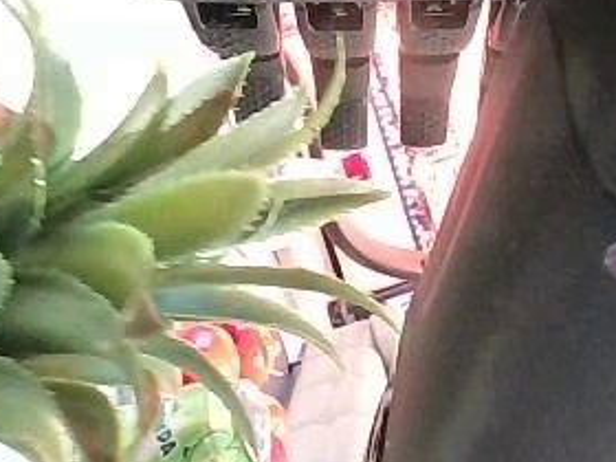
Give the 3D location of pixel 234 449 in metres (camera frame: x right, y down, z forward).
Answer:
(-0.039, 0.117, 0.370)

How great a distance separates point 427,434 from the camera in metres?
0.079

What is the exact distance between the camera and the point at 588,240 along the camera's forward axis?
5.3cm

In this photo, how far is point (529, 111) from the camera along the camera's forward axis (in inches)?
2.17

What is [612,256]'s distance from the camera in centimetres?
5.2

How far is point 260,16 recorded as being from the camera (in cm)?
12.3

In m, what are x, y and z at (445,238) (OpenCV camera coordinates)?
(0.015, 0.001, 0.071)

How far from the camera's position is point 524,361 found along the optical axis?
6.3 cm

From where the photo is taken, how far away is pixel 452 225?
7.0 cm

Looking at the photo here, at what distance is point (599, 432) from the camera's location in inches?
2.50

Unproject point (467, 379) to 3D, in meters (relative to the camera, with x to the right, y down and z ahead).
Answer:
(0.017, 0.016, 0.070)

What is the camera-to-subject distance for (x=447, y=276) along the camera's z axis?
69 mm
